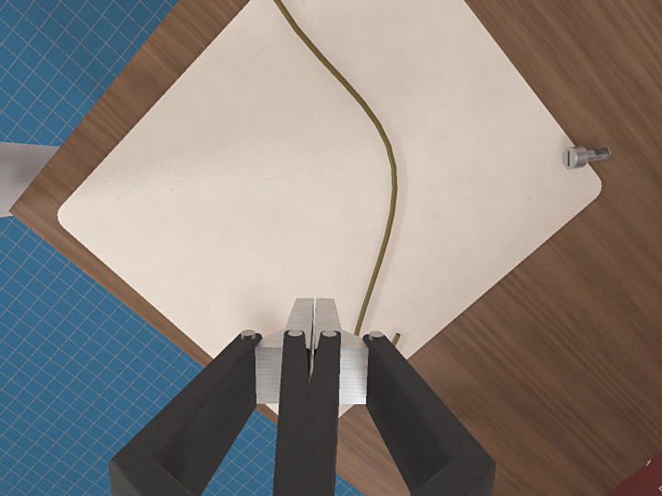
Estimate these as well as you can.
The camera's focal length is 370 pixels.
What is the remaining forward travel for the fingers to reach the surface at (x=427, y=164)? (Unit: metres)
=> 0.246
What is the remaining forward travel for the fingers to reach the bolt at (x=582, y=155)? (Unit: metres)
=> 0.225
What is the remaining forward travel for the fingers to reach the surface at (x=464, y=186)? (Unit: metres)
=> 0.246
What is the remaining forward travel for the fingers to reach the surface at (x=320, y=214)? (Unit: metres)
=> 0.244
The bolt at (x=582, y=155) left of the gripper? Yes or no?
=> no
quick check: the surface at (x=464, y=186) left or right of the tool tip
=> right
